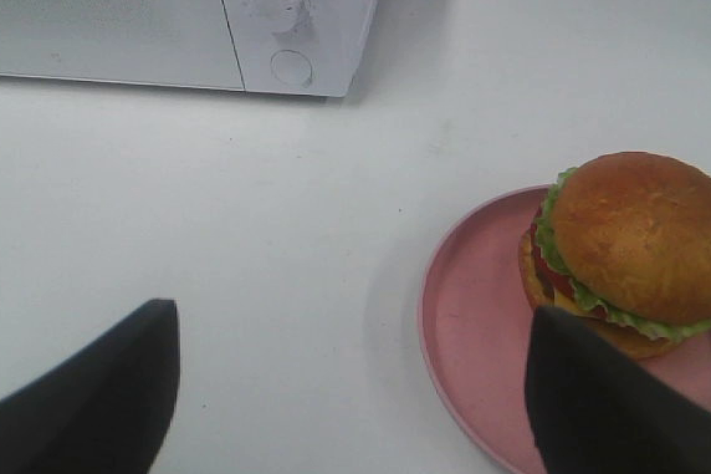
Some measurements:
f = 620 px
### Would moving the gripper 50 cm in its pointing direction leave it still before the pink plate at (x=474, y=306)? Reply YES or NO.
NO

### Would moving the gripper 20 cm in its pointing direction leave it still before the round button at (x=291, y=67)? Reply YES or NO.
YES

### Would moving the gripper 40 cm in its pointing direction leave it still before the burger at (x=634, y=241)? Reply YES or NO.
NO

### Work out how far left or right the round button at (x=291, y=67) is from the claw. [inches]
Left: 1.9 in

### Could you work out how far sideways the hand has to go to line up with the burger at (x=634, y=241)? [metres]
Right: 0.143 m

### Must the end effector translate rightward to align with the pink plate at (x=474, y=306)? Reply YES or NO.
YES

